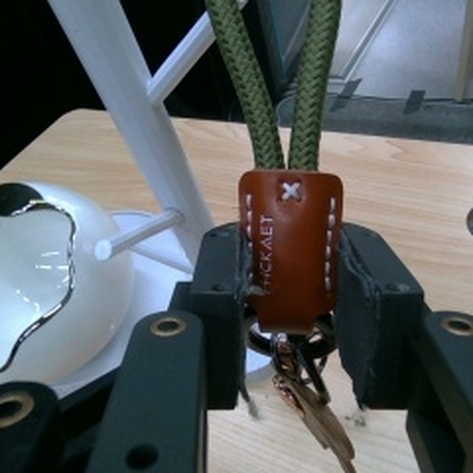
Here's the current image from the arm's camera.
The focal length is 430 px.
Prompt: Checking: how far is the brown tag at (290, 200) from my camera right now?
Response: 8.7 cm.

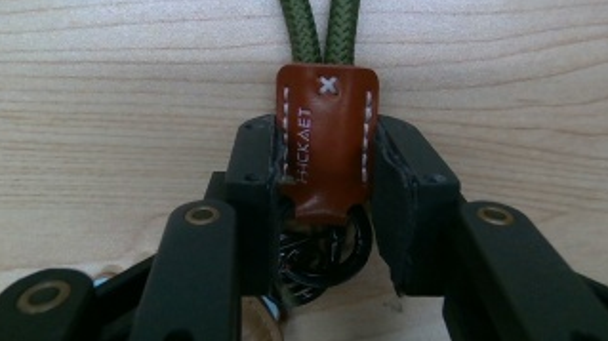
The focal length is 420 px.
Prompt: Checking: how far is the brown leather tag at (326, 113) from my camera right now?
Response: 8.2 cm.

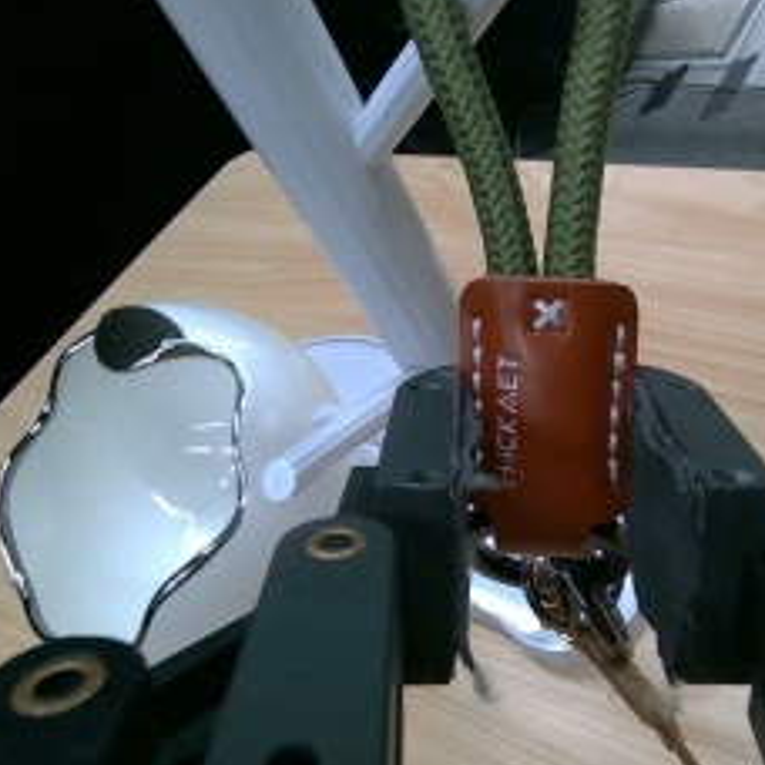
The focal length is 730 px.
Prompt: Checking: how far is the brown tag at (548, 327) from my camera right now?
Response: 8.7 cm.

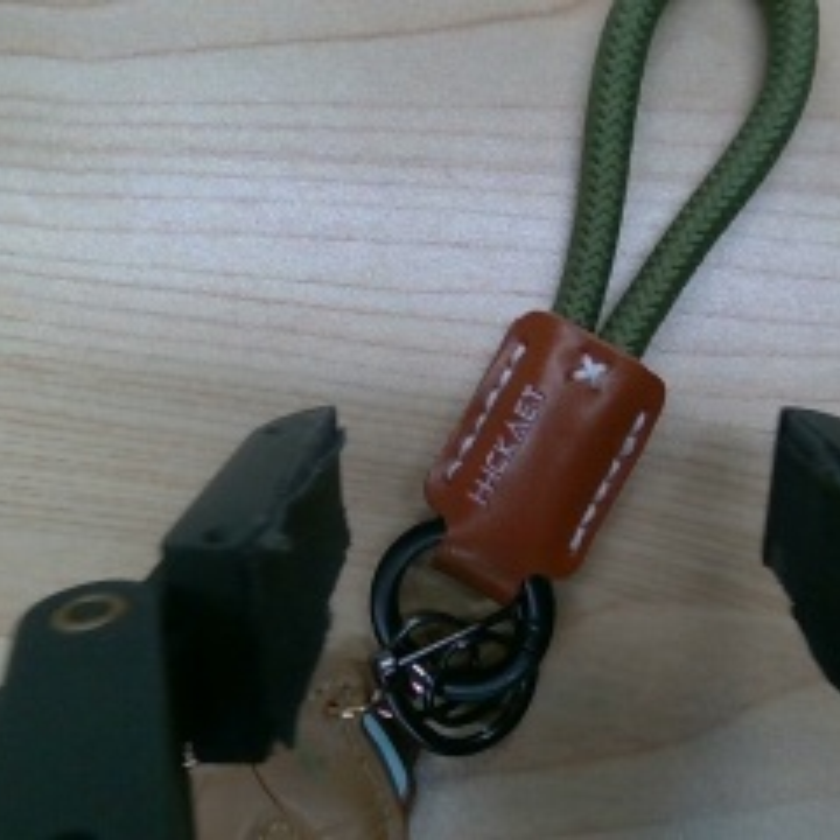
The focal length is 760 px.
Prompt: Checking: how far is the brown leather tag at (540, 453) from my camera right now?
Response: 10.5 cm.

